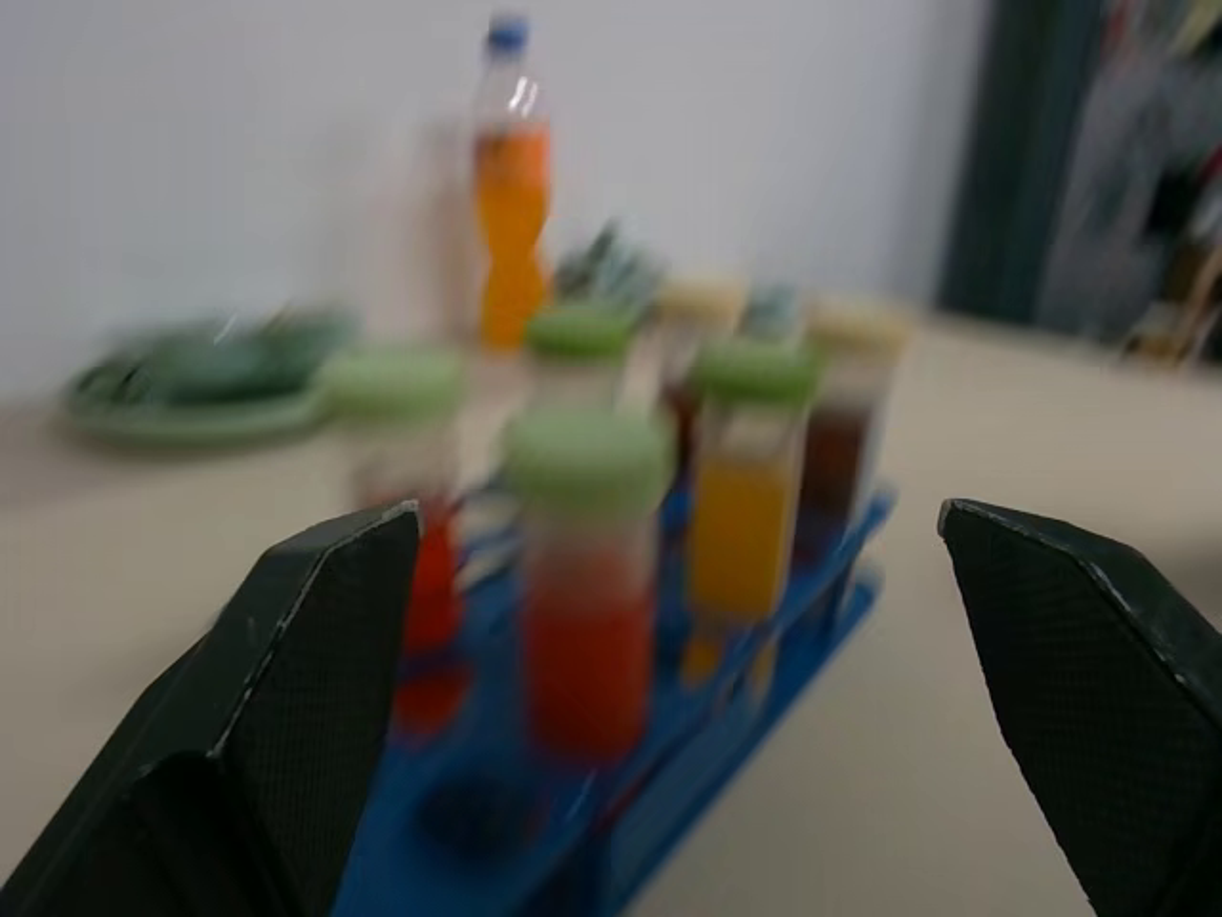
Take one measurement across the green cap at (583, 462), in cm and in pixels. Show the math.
Real size ≈ 3.2 cm
Endpoints: (505, 462), (671, 462)
Apparent size = 671 - 505 = 166 px
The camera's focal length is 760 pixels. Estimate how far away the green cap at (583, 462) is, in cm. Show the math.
Depth = focal length * real size / apparent size = 760 * 3.2 / 166 = 14.7 cm
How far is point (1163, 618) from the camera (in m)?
0.066
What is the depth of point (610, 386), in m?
0.225
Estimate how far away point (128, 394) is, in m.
0.456
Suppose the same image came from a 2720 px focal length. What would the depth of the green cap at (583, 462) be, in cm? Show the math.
Depth = focal length * real size / apparent size = 2720 * 3.2 / 166 = 52.4 cm
